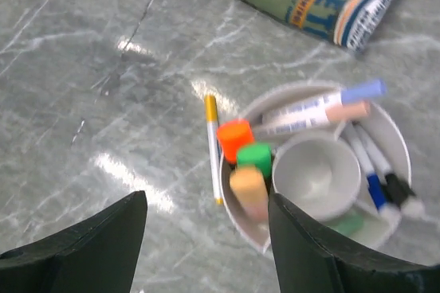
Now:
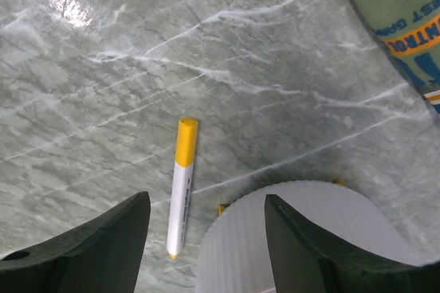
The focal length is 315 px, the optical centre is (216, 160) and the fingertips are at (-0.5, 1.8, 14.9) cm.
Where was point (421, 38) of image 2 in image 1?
[301, 9]
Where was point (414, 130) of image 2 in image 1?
[346, 68]
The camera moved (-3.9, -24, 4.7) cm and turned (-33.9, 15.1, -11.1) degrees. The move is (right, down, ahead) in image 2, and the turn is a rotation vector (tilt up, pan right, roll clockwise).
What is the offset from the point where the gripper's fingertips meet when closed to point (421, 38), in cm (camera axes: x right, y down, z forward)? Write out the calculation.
Match in image 1: (301, 9)
Lens distortion: small
Corrected for the turn = (301, 9) rotated by (33.9, -15.1, 11.1) degrees = (311, -308)
Shift in y = -308 - 38 = -346 px
Pixels from centre = -308 - 160 = -468 px
Depth = (focal length × move down - pixels from centre × move ahead) / shift = (315 × (-24) - (-468) × 4.7) / (-346) = (-7560 - (-2199.6)) / (-346) = -5360.4 / (-346) = 15.5 cm
Right of the camera = (x - centre x) × depth / focal length = (421 - 216) × 15.5 / 315 = 10.1 cm
Down from the camera = (y - centre y) × depth / focal length = (38 - 160) × 15.5 / 315 = -6.0 cm
From the fingertips = (right, down, depth) - fingertips = (10.1, -6.0, 15.5) - (-0.5, 1.8, 14.9) = (10.6, -7.8, 0.6) cm
Between the fingers? no
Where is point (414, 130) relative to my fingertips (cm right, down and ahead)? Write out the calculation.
Match in image 1: (346, 68)
Lens distortion: small
Corrected for the turn = (346, 68) rotated by (33.9, -15.1, 11.1) degrees = (329, -154)
Shift in y = -154 - 130 = -284 px
Pixels from centre = -154 - 160 = -314 px
Depth = (focal length × move down - pixels from centre × move ahead) / shift = (315 × (-24) - (-314) × 4.7) / (-284) = (-7560 - (-1475.8)) / (-284) = -6084.2 / (-284) = 21.4 cm
Right of the camera ≈ 13.6 cm
Down from the camera ≈ -2.1 cm
From the fingertips = (right, down, depth) - fingertips = (13.6, -2.1, 21.4) - (-0.5, 1.8, 14.9) = (14.1, -3.9, 6.5) cm
Between the fingers? no
